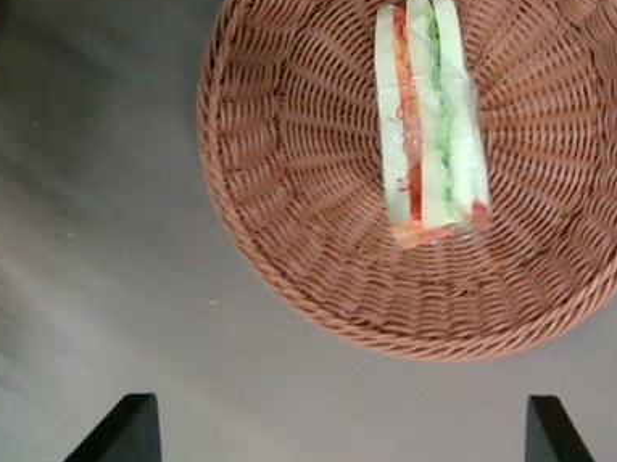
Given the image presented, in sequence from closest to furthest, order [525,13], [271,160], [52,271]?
[525,13] → [271,160] → [52,271]

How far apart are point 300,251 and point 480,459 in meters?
0.23

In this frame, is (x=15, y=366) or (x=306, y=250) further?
(x=15, y=366)

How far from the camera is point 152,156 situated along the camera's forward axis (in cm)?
49.8

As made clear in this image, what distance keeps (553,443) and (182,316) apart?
17.81 inches

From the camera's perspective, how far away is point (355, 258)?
45.6cm

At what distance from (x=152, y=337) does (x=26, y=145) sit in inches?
7.37

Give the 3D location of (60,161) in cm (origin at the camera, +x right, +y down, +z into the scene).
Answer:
(-19.6, -5.6, 52.7)

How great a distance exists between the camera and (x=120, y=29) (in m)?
0.47

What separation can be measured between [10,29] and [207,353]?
29.6 centimetres

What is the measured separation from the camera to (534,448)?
13.4 cm

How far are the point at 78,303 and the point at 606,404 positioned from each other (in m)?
0.44

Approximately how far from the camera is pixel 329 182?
44.1cm

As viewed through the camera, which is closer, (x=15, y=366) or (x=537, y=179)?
(x=537, y=179)

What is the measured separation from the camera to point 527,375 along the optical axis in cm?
45.7

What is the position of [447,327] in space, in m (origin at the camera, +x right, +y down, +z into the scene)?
(0.094, 0.065, 0.416)

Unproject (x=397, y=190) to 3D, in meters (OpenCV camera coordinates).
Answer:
(0.045, -0.020, 0.310)

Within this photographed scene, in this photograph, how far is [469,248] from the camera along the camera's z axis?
1.392ft

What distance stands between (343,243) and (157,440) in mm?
307

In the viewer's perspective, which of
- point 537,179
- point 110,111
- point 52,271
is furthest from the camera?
point 52,271

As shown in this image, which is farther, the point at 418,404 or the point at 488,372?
the point at 418,404

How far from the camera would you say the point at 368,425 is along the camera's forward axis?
1.714 feet

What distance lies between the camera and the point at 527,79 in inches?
14.39
